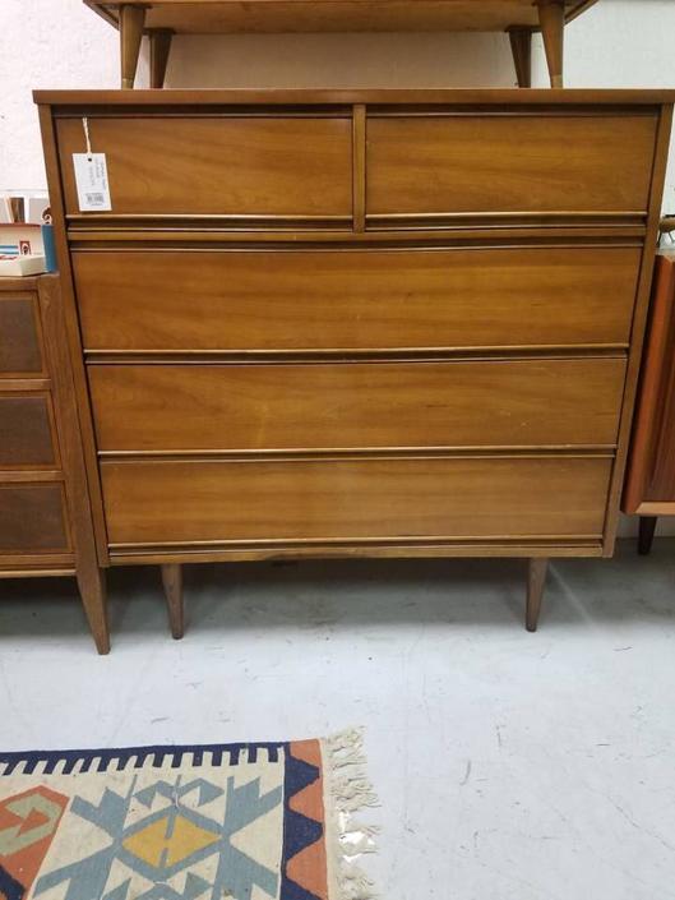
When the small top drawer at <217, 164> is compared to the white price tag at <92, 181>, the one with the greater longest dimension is the small top drawer.
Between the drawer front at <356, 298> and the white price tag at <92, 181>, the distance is 0.45 meters.
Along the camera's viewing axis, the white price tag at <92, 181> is 1.30 meters out.
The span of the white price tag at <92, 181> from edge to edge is 0.05 meters.
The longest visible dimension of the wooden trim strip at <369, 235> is 0.91 meters.
